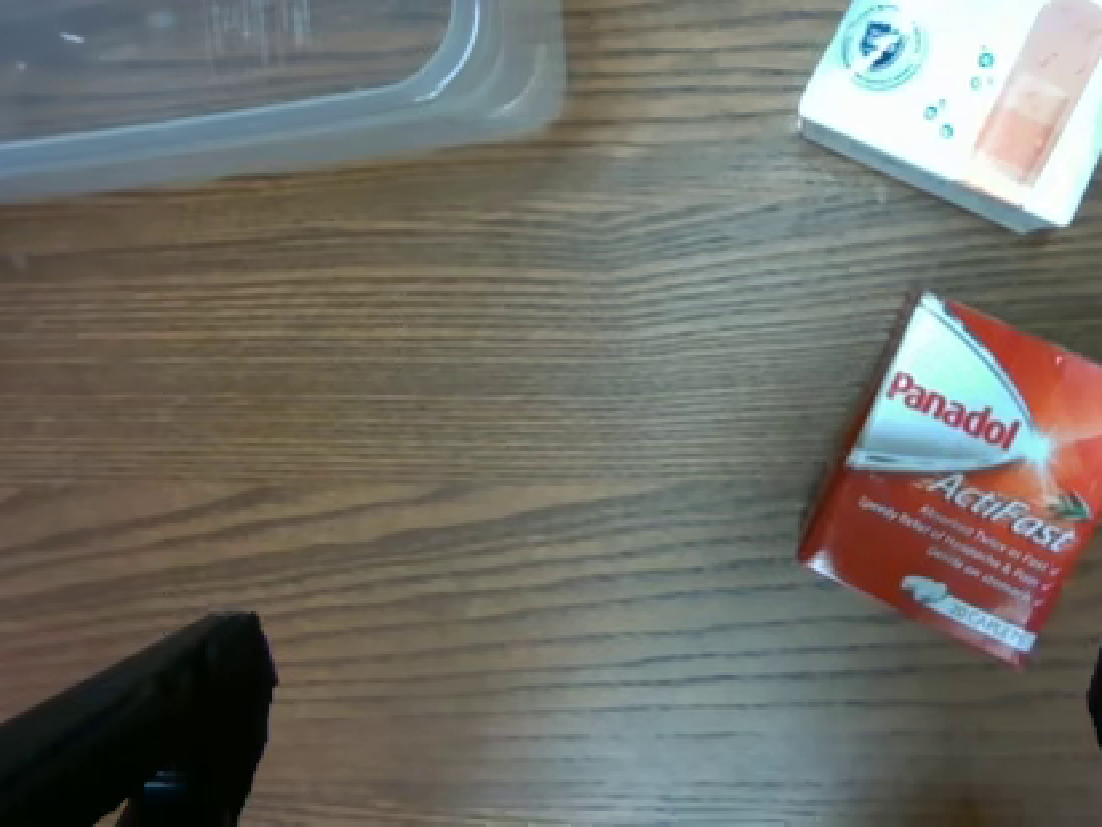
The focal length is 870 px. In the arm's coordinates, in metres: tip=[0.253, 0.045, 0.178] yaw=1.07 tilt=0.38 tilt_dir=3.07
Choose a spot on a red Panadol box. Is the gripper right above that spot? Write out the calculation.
Red Panadol box: pixel (977, 476)
Where the gripper would land: (769, 403)
Offset right in the image ≈ 0.059 m
Offset up in the image ≈ -0.014 m
Image right, in the arm's axes = (cos(yaw), sin(yaw)) = (cos(1.07), sin(1.07)) = (0.480, 0.877)
Image up, in the arm's axes = (-sin(yaw), cos(yaw)) = (-0.877, 0.480)
Move = offset right · image right + offset up · image up = 0.059 · (0.480, 0.877) + (-0.014) · (-0.877, 0.480) = (0.041, 0.045) m
New position = tip + move = (0.253, 0.045) + (0.041, 0.045) = (0.294, 0.090) m
Distance to move = √(0.041² + 0.045²) = 0.061 m
Lined up (within 0.02 m)? 0.061 ≥ 0.02, so no
